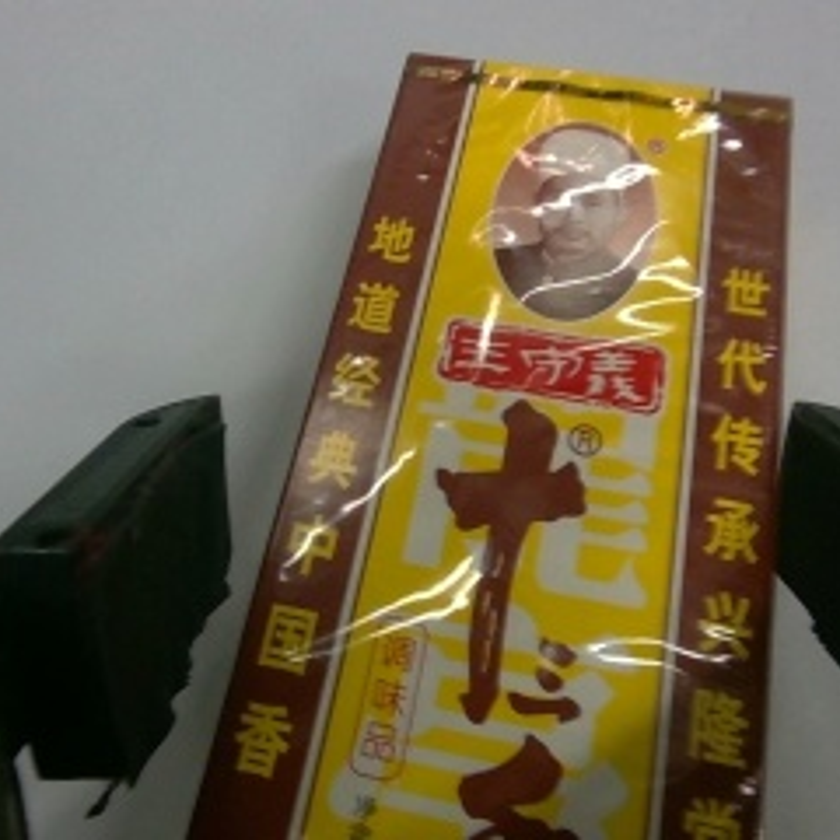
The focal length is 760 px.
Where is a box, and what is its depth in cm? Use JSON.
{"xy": [498, 684], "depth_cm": 8.2}
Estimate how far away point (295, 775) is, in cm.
7.9
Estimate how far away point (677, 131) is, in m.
0.109
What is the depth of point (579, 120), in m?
0.110
